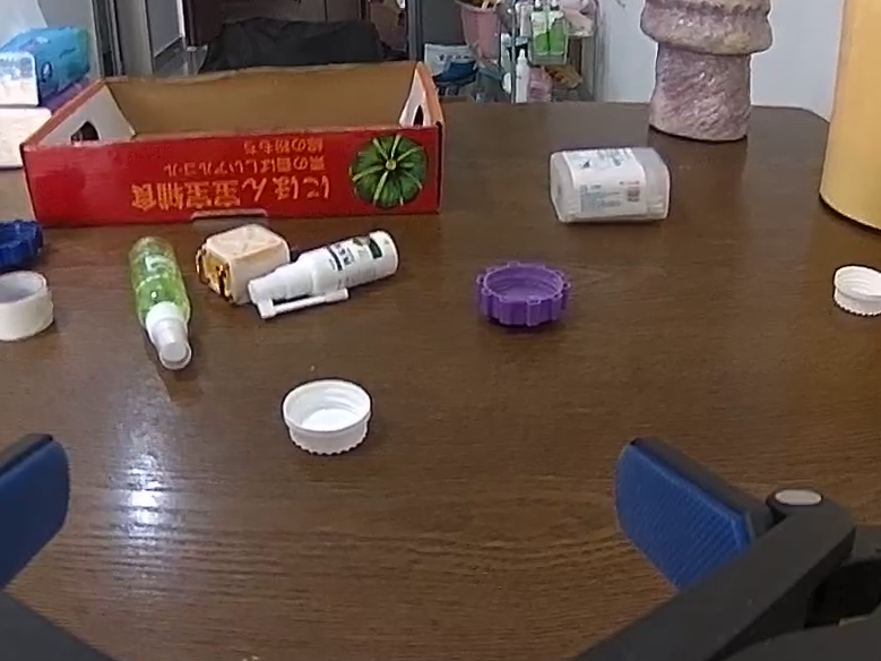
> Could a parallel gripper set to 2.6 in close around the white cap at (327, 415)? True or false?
True.
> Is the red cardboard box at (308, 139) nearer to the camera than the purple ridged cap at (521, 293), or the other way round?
That would be the purple ridged cap.
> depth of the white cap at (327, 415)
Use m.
Estimated at 0.395 m.
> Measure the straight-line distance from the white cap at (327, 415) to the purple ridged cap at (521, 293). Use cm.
They're about 16.1 cm apart.
